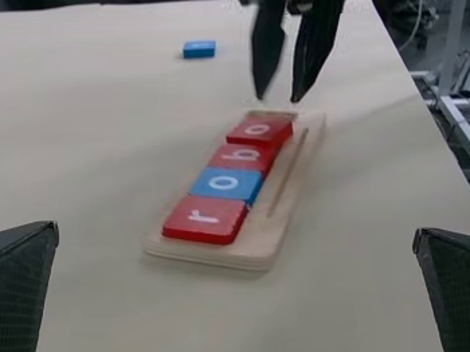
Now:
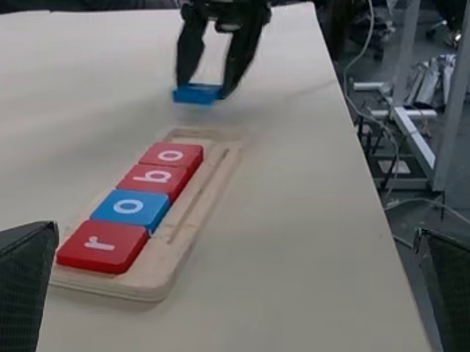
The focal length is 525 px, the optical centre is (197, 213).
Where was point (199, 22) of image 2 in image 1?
[274, 2]
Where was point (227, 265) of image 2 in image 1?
[329, 239]
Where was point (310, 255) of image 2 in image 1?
[413, 230]
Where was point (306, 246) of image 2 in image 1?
[407, 221]
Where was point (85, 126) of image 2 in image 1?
[158, 110]
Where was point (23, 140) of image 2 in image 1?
[98, 124]
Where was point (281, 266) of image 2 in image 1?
[384, 240]
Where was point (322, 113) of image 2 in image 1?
[397, 93]
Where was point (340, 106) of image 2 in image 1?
[414, 86]
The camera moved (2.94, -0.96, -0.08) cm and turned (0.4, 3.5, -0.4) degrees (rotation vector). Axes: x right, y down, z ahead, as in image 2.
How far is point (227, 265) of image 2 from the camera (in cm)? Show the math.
In image 1: (329, 239)
Lens distortion: small
Corrected for the turn = (329, 239) rotated by (-0.4, -3.5, 0.4) degrees = (295, 243)
Disparity in x = 295 - 227 = 68 px
Pixels from centre = 295 - 197 = 98 px
Depth = (focal length * move right - pixels from centre * move ahead) / disparity = (525 * 2.94 - 98 * (-0.08)) / 68 = (1543.5 - (-7.84)) / 68 = 1551.34 / 68 = 22.8 cm
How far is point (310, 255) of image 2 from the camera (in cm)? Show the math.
In image 1: (413, 230)
Lens distortion: small
Corrected for the turn = (413, 230) rotated by (-0.4, -3.5, 0.4) degrees = (376, 235)
Disparity in x = 376 - 310 = 66 px
Pixels from centre = 376 - 197 = 179 px
Depth = (focal length * move right - pixels from centre * move ahead) / disparity = (525 * 2.94 - 179 * (-0.08)) / 66 = (1543.5 - (-14.32)) / 66 = 1557.82 / 66 = 23.6 cm
